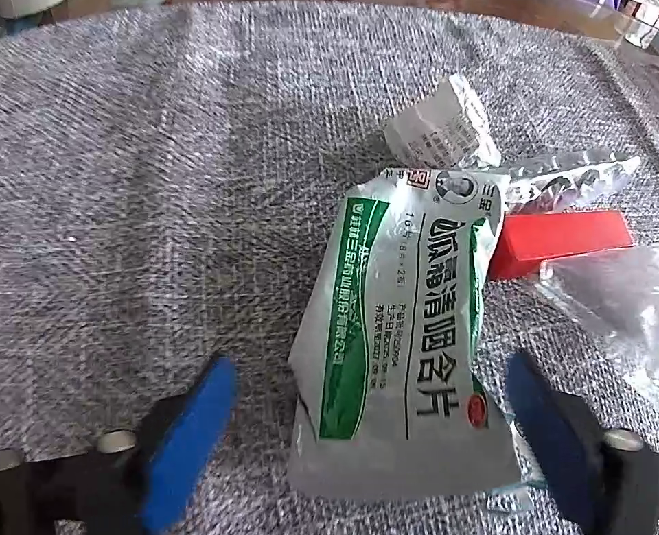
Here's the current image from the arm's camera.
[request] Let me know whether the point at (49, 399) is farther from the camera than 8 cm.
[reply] Yes.
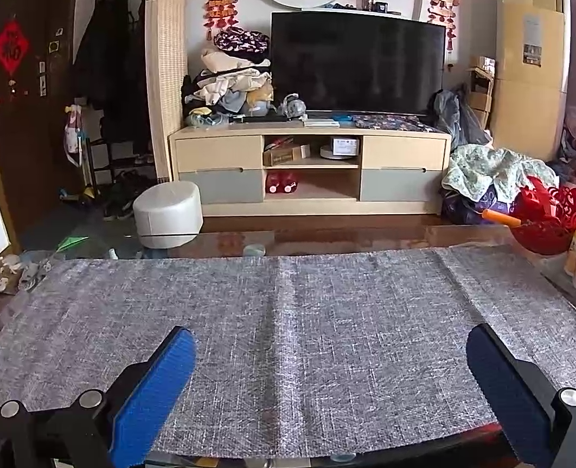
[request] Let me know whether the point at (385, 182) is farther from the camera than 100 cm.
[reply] Yes.
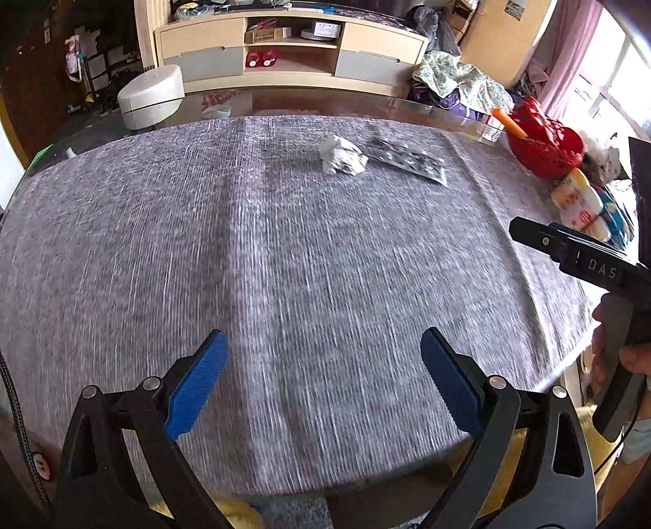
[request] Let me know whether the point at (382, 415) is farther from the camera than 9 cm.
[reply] Yes.
